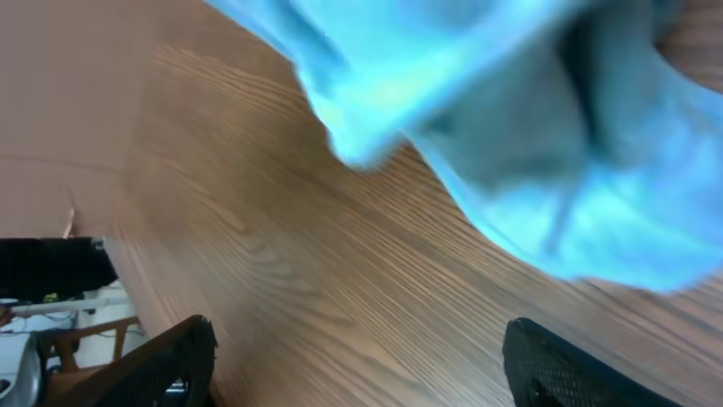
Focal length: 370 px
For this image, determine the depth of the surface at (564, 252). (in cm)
about 20 centimetres

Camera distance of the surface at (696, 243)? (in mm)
about 169 millimetres

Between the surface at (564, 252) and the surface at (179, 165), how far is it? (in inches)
about 21 inches

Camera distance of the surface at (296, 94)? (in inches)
about 15 inches

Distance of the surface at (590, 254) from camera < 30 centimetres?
yes

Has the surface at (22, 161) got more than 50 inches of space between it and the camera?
no

